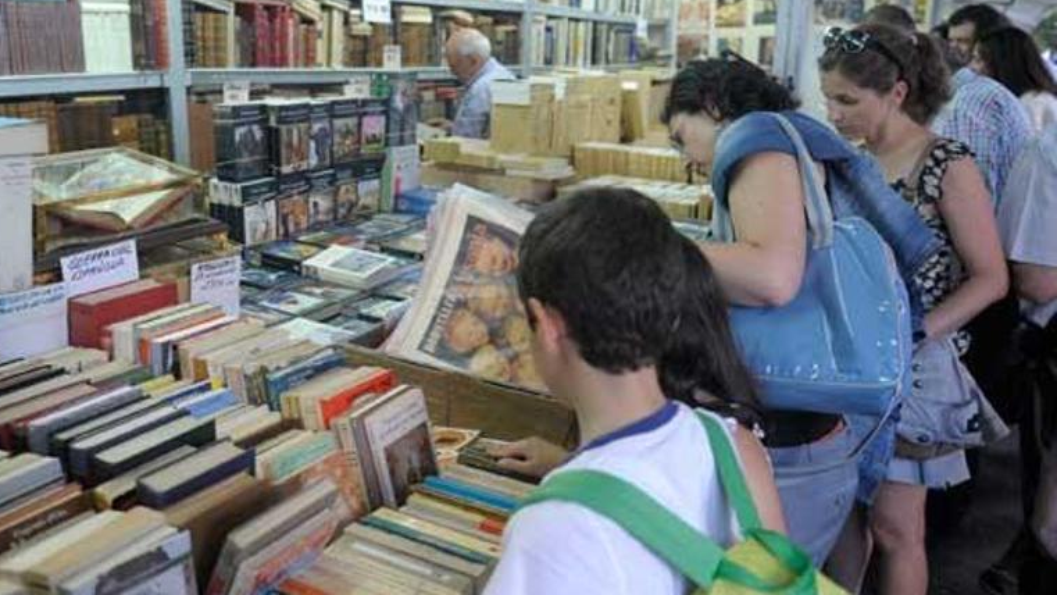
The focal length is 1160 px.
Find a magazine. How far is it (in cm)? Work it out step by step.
Location: (471, 294)
Endpoints: (470, 371), (472, 189)
Apparent size = √((472 - 470)² + (371 - 189)²) = 182 px
Physical size ≈ 33.3 cm
Depth = focal length × physical size / apparent size = 1160 × 33.3 / 182 = 212.2 cm
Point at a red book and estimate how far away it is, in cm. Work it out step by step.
Location: (114, 307)
Endpoints: (68, 327), (174, 285)
Apparent size = √((174 - 68)² + (327 - 285)²) = 114 px
Physical size ≈ 18.0 cm
Depth = focal length × physical size / apparent size = 1160 × 18.0 / 114 = 183.2 cm
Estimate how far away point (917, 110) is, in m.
2.108
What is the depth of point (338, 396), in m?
1.642
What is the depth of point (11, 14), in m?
2.833
